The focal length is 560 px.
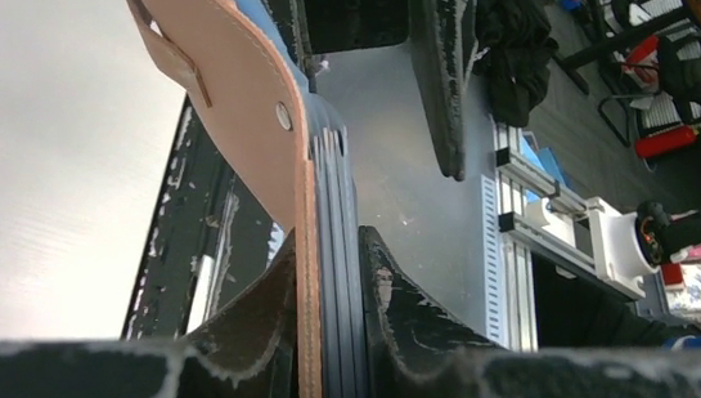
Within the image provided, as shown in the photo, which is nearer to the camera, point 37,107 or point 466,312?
point 37,107

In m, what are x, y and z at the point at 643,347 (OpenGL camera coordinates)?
(0.554, -0.279, -1.071)

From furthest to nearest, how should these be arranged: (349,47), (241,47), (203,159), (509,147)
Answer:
(509,147), (203,159), (349,47), (241,47)

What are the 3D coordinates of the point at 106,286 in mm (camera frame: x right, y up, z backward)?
(-187, -67, -426)

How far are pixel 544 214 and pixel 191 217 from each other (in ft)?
2.072

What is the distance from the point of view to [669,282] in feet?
10.872

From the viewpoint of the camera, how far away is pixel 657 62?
3.866 meters

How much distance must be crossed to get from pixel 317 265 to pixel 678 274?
12.385 feet

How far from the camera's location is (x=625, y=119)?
4.228 metres

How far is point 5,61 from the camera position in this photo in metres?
0.415

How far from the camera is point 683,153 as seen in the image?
4262 millimetres

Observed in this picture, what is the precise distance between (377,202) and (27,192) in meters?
0.376

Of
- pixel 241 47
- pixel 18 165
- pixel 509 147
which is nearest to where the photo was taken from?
pixel 241 47

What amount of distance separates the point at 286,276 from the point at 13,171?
14.88 inches

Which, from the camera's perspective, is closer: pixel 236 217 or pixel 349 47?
pixel 349 47

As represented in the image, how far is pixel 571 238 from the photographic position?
3.221 feet

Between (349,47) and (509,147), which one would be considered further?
(509,147)

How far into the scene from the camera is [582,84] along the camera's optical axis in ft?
12.394

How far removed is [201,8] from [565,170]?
3277 mm

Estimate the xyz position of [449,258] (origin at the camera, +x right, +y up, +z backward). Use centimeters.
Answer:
(12.9, -7.6, -73.4)

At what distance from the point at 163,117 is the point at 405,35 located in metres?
0.354

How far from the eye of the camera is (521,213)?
0.894 m

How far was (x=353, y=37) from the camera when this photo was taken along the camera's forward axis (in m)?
0.200
